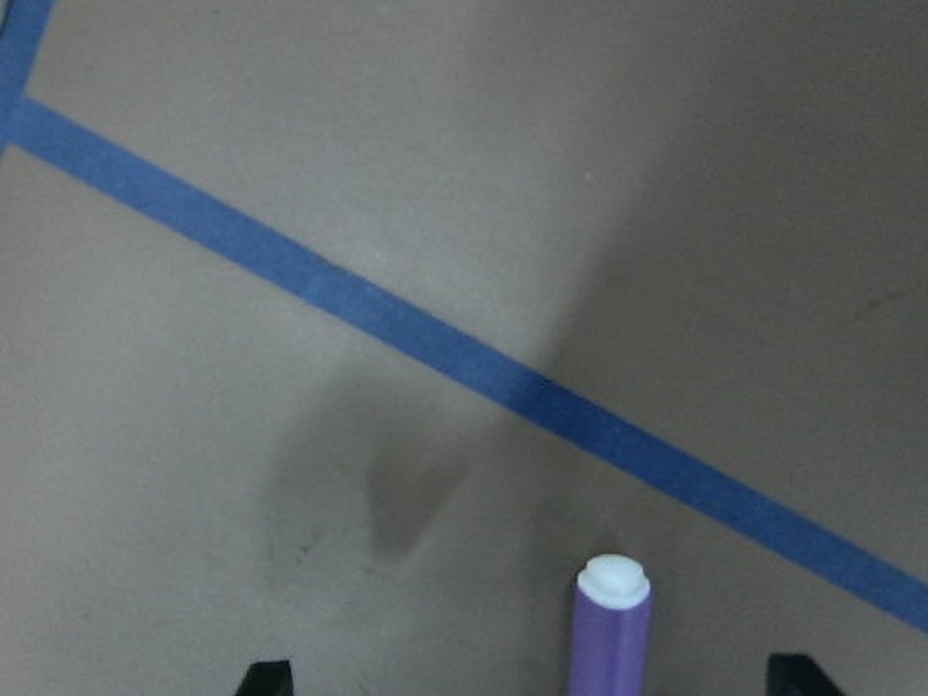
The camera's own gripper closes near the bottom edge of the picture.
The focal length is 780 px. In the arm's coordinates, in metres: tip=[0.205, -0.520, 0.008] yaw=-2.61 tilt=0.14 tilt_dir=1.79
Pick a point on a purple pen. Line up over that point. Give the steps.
Purple pen: at (612, 607)
Spot straight below the gripper: (522, 624)
Error right in the image ≈ 0.019 m
Error up in the image ≈ 0.012 m
Image right, in the arm's axes = (cos(yaw), sin(yaw)) = (cos(-2.61), sin(-2.61)) = (-0.862, -0.507)
Image up, in the arm's axes = (-sin(yaw), cos(yaw)) = (0.507, -0.862)
Move = error right * image right + error up * image up = 0.019 * (-0.862, -0.507) + 0.012 * (0.507, -0.862) = (-0.010, -0.020) m
New position = tip + move = (0.205, -0.520) + (-0.010, -0.020) = (0.195, -0.540) m
Length of the move = sqrt((-0.010)^2 + (-0.020)^2) = 0.022 m
Lined up to begin with (within 0.02 m)? 0.022 >= 0.02, so no
